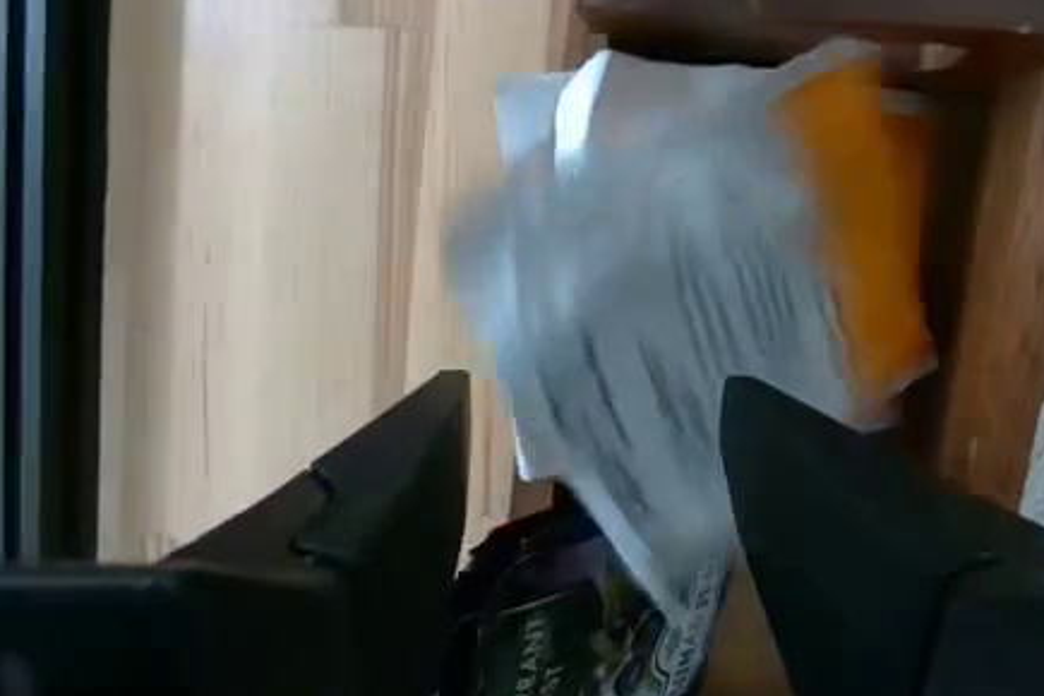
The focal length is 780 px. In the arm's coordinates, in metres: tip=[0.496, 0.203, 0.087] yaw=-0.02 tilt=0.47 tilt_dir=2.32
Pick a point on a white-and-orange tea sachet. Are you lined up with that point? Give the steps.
White-and-orange tea sachet: at (692, 298)
Going straight down, the gripper lands at: (613, 416)
Offset right in the image ≈ 0.011 m
Offset up in the image ≈ 0.016 m
Image right, in the arm's axes = (cos(yaw), sin(yaw)) = (cos(-0.02), sin(-0.02)) = (1.000, -0.020)
Image up, in the arm's axes = (-sin(yaw), cos(yaw)) = (0.020, 1.000)
Move = offset right · image right + offset up · image up = 0.011 · (1.000, -0.020) + 0.016 · (0.020, 1.000) = (0.011, 0.016) m
Goal = tip + move = (0.496, 0.203) + (0.011, 0.016) = (0.507, 0.219) m
Distance to move = √(0.011² + 0.016²) = 0.019 m
Lined up (within 0.02 m)? 0.019 < 0.02, so yes
